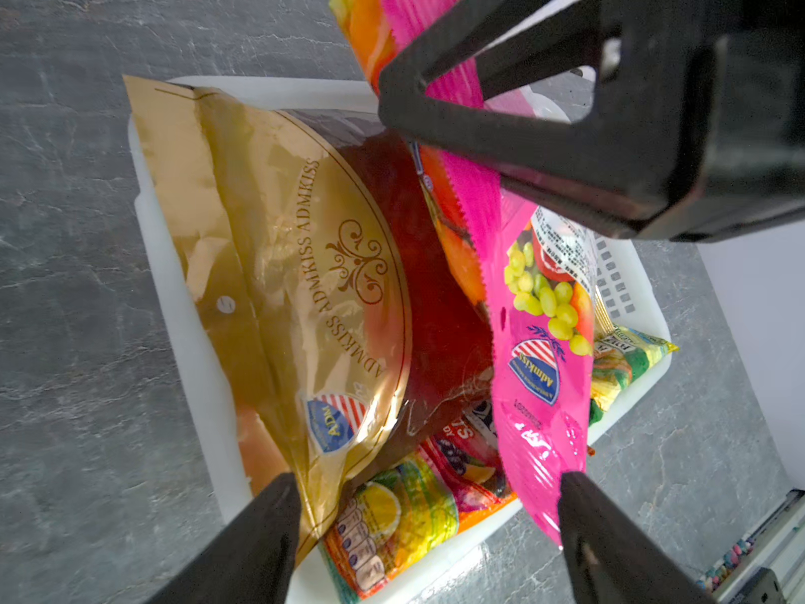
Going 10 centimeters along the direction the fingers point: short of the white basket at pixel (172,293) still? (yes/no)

no

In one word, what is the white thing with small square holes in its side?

Basket

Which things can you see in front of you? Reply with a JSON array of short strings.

["white basket", "gold and dark red bag", "pink bag with pictures of fruit", "colorful fruit-print packets", "black gripper parts", "dark gray marbled surface"]

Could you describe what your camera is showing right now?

I'm looking down at a white basket filled with shiny, colorful packets, resting on a dark gray marbled surface. A large gold and dark red bag takes up much of the basket, with a bright pink fruit-print bag to its right and smaller packets below. Black gripper parts are visible at the upper right, over the pink bag, and dark fingertips show along the bottom edge.

